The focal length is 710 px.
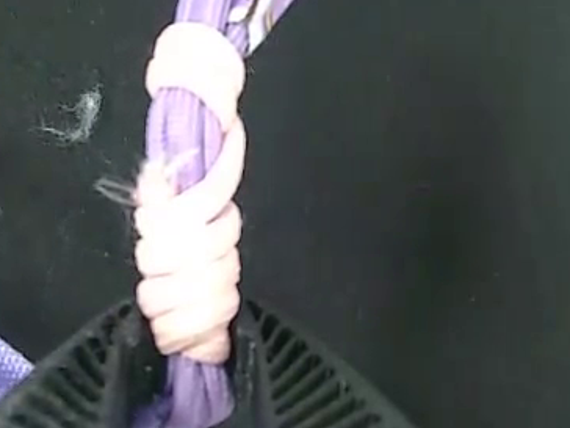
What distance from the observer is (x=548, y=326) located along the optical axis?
0.235 metres

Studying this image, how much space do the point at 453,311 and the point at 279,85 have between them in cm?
9.0

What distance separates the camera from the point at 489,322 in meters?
0.230

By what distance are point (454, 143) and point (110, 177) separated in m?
0.112

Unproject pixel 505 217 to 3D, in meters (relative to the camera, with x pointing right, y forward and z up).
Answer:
(0.072, 0.238, -0.001)

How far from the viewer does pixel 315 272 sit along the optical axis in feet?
0.720

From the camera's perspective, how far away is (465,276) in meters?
0.231

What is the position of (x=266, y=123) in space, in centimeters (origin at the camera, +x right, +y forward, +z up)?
(-0.6, 22.5, 2.9)

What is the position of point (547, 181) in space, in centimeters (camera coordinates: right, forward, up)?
(8.8, 24.4, 1.1)

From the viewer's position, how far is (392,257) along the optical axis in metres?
0.226

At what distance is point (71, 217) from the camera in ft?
0.672

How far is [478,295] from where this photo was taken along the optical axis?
231 mm

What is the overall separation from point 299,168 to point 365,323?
0.052 metres

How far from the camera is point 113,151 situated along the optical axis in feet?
0.693

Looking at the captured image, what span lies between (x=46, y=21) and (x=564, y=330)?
19.0cm

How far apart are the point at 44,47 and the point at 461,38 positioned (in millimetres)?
137

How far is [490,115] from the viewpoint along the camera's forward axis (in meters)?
0.244

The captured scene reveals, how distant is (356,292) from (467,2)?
4.26 inches
